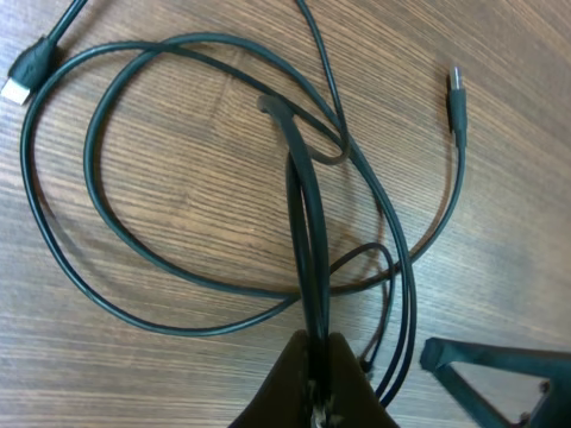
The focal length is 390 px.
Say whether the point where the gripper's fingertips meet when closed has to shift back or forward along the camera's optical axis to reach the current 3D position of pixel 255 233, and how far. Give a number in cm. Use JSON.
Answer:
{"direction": "forward", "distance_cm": 11.4}

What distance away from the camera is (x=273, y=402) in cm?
6.1

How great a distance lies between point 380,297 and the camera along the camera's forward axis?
244mm

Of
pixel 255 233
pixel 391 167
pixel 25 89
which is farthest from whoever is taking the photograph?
pixel 391 167

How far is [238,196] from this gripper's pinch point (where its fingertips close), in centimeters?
12.0

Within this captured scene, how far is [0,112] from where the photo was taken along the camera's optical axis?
0.165 m

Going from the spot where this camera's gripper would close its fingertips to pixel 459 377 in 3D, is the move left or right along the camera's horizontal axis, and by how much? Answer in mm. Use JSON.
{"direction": "right", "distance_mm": 83}

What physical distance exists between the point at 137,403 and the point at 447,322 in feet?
0.671

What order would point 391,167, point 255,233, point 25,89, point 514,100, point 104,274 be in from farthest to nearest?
point 514,100 → point 391,167 → point 255,233 → point 104,274 → point 25,89

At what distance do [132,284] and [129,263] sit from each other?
0.036ft

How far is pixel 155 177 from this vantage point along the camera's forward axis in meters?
0.188

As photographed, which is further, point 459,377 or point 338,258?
point 338,258

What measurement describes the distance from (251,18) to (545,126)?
0.741 ft

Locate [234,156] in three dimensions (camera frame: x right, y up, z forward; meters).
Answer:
(-0.025, 0.029, 0.199)

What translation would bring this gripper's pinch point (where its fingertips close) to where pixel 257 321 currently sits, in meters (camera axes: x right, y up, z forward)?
(-0.023, -0.026, 0.121)

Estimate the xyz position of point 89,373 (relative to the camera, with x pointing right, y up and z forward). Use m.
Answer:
(-0.094, -0.077, 0.194)

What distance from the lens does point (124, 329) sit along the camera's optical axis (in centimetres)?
19.6

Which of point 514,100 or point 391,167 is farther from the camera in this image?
point 514,100

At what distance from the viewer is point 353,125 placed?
0.712 ft

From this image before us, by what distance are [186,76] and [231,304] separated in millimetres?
118

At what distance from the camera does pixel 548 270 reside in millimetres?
298

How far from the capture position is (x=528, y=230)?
282 millimetres

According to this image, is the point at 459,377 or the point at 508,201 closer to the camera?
the point at 459,377

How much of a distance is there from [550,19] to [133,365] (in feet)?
1.118

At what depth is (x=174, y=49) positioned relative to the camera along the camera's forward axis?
0.178 m

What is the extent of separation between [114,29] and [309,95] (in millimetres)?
93

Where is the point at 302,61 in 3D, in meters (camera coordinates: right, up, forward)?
(0.009, 0.080, 0.201)
